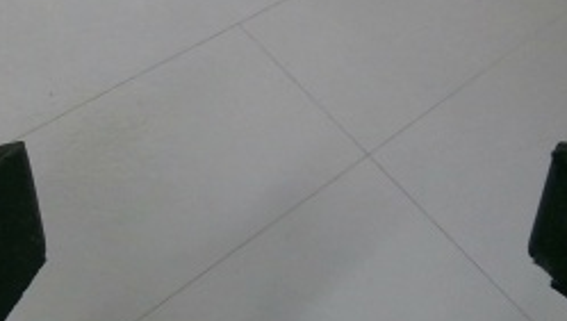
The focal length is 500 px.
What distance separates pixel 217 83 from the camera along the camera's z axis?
0.751 ft

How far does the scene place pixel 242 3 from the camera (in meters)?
0.256

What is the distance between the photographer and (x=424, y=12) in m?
0.270

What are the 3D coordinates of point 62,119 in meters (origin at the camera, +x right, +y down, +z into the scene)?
(-0.094, -0.017, 0.208)

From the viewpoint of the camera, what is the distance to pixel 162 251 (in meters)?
0.184

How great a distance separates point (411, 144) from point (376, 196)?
0.033 meters

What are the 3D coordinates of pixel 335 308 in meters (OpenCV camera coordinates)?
(0.019, 0.056, 0.182)

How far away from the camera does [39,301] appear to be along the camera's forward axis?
0.551 ft

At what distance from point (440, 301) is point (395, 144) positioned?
0.235 feet

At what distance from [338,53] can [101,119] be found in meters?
0.116

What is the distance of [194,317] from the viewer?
6.82 inches

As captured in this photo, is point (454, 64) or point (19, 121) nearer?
point (19, 121)

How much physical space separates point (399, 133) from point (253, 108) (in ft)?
0.219

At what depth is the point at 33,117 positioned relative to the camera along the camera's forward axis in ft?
0.678

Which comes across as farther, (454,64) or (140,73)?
(454,64)

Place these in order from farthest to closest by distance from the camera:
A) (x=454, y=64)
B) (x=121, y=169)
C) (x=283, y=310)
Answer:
1. (x=454, y=64)
2. (x=121, y=169)
3. (x=283, y=310)

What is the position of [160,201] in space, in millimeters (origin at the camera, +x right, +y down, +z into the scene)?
(-49, 17, 195)

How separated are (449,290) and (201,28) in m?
0.164

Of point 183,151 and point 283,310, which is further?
point 183,151

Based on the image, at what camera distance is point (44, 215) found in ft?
0.599

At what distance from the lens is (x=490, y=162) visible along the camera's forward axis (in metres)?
0.227

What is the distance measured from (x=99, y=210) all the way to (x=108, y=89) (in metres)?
0.059

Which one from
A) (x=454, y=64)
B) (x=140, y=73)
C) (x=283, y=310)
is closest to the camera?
(x=283, y=310)
